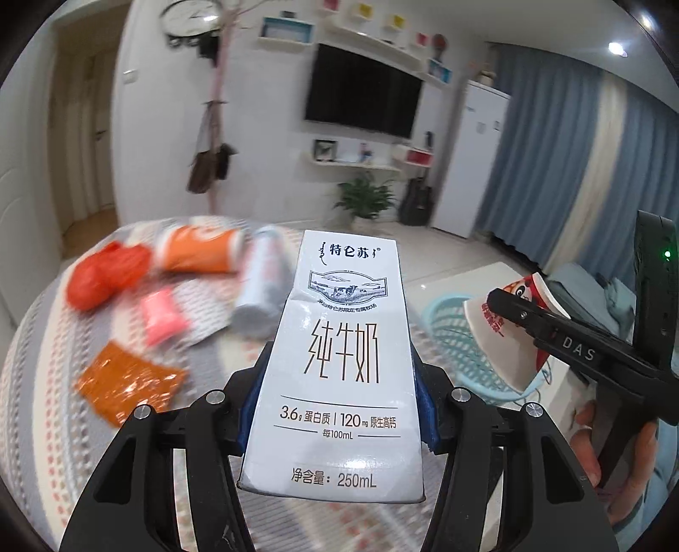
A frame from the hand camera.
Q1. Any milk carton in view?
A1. Yes.

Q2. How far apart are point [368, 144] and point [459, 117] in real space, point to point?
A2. I'd say 41.8 in.

